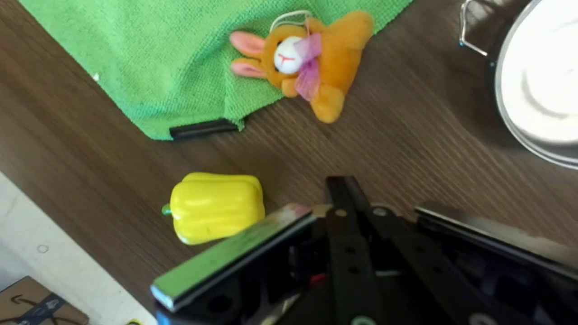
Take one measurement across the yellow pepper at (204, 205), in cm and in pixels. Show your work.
Physical size ≈ 6.1 cm
Edges: (170, 215), (262, 191)
Apparent size = √((262 − 170)² + (215 − 191)²) = 95 px
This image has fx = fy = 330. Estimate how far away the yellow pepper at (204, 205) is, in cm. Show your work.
Depth = focal length × physical size / apparent size = 330 × 6.1 / 95 = 21.2 cm
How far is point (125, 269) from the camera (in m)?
0.293
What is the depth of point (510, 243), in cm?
10.4
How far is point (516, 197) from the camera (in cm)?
20.8
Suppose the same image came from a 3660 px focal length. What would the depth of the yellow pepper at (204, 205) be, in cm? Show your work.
Depth = focal length × physical size / apparent size = 3660 × 6.1 / 95 = 235.0 cm
